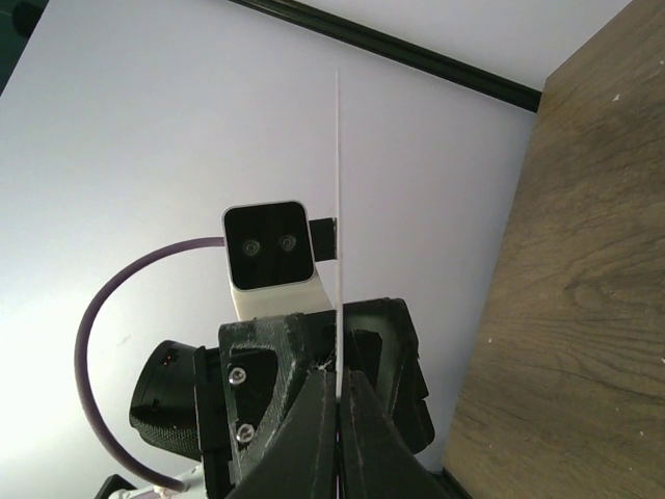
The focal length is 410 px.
How far is the spot at pixel [639, 379] from where the picture was taken (cm)? Return JSON.

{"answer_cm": 34.1}

Need to know if the spot at pixel [290, 390] is further from the camera than the spot at pixel [547, 370]. Return JSON.

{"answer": false}

depth from camera for the spot at pixel [98, 101]
(Unit: cm) Return JSON.

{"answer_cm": 74.4}

By how much does the camera's distance to the spot at pixel [103, 24] exceed its distance to the spot at pixel [483, 360] (cm)? Return JSON.

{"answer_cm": 14.3}

How far apart are the spot at pixel [103, 24] and the spot at pixel [483, 360] in real space, point to point (cm)? Return JSON.

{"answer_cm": 90.8}

Range to the spot at pixel [542, 216] (cm)? Return JSON.

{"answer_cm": 59.2}

